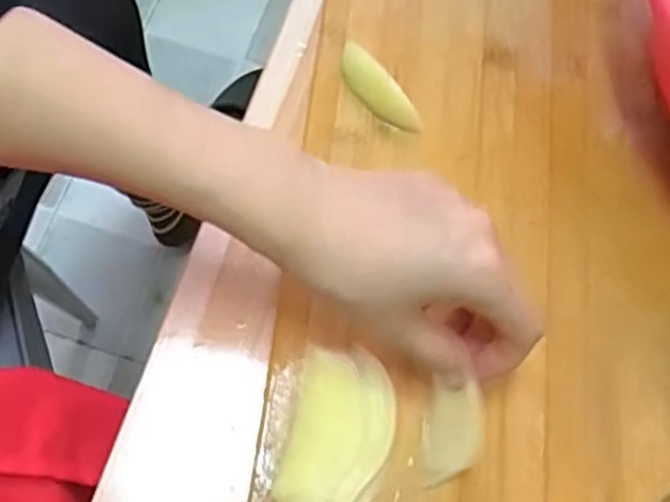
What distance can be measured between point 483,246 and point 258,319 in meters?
0.142

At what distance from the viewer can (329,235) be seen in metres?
0.280

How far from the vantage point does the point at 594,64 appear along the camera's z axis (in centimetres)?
45.1

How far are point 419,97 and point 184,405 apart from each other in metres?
0.214

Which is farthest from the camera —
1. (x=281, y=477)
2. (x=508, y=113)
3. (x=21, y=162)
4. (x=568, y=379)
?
(x=508, y=113)

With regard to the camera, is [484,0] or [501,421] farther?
[484,0]

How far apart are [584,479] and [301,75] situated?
26.8cm

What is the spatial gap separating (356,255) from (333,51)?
7.57 inches

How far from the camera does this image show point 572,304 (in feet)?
1.301

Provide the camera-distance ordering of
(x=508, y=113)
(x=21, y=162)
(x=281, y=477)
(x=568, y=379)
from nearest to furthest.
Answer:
(x=21, y=162) < (x=281, y=477) < (x=568, y=379) < (x=508, y=113)

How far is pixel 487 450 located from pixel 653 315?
4.46 inches

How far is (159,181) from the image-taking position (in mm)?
256

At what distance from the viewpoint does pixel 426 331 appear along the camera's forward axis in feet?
1.039

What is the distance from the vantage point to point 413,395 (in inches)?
14.51

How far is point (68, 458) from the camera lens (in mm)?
426

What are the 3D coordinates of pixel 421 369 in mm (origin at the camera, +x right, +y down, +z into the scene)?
(42, 58, 373)

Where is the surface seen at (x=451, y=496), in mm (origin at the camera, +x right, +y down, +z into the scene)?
(54, 115, 356)

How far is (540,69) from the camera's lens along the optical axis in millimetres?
447

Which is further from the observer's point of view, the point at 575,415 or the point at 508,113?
the point at 508,113

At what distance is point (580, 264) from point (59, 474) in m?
0.309

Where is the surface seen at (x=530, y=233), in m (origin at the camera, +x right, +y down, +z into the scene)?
(0.103, -0.010, 0.407)

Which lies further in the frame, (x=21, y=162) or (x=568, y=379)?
(x=568, y=379)

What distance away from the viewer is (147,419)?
0.369 metres
